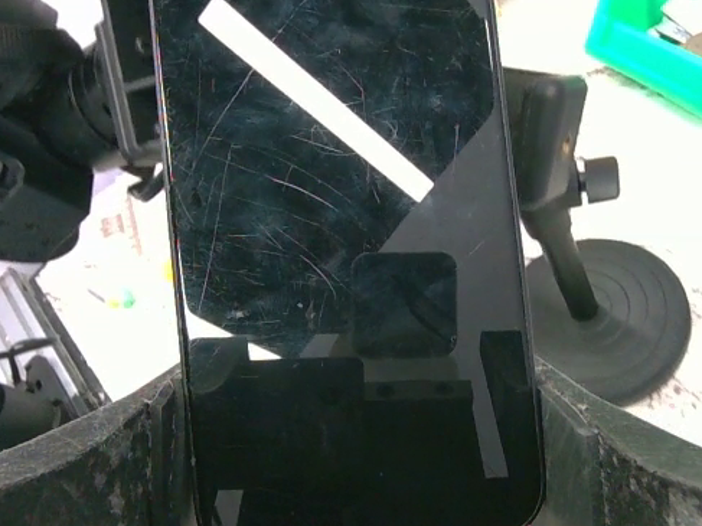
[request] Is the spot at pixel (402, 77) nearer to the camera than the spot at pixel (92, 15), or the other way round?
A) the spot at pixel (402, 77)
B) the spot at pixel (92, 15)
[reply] A) the spot at pixel (402, 77)
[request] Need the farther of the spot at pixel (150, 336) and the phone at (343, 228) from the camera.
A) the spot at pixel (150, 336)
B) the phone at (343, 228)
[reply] A) the spot at pixel (150, 336)
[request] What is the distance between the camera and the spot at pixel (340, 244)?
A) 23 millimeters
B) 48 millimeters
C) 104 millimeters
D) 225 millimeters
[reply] C) 104 millimeters
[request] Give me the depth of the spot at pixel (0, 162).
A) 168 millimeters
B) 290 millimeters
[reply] B) 290 millimeters
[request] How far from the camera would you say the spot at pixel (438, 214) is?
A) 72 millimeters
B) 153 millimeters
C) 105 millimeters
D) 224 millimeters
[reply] C) 105 millimeters
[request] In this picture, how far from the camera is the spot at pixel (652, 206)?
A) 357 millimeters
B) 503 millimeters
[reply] A) 357 millimeters
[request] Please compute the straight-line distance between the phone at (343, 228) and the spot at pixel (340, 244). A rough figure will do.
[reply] 3 millimeters
